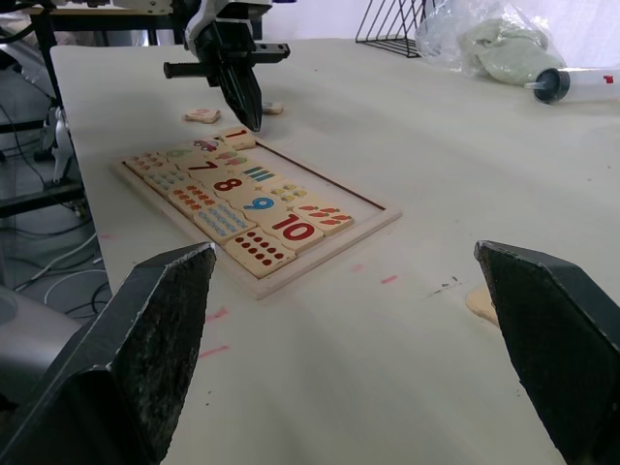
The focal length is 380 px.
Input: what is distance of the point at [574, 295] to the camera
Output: 6.7 cm
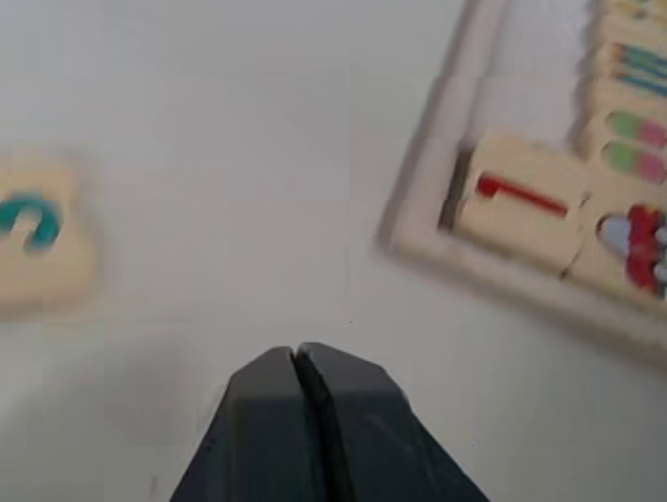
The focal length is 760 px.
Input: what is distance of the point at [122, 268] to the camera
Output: 14.7 cm
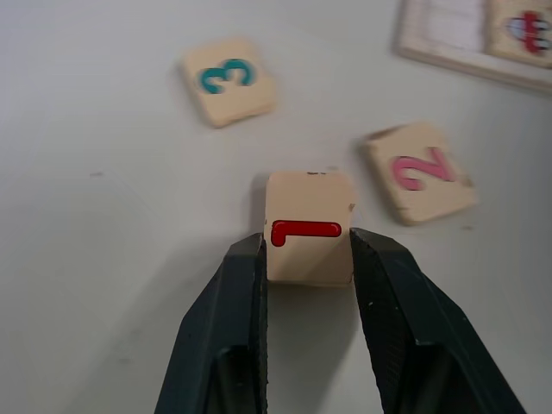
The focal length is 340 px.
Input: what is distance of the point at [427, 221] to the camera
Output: 11.0 cm
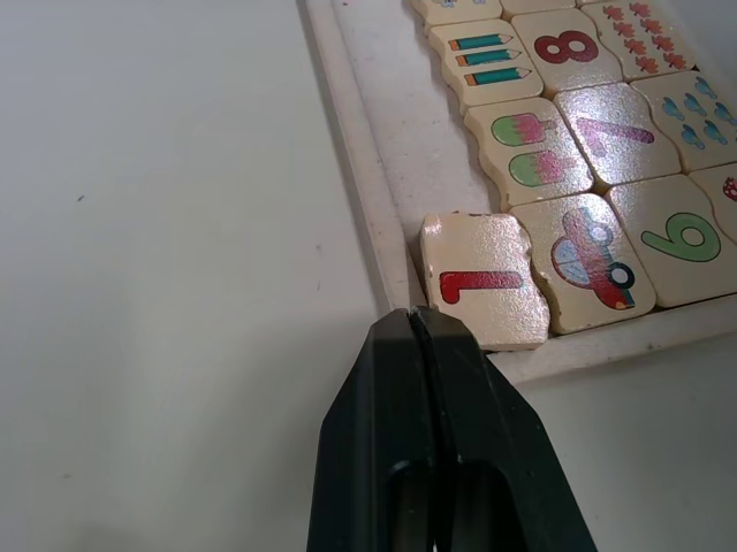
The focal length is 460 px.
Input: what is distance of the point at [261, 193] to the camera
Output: 12.6 cm
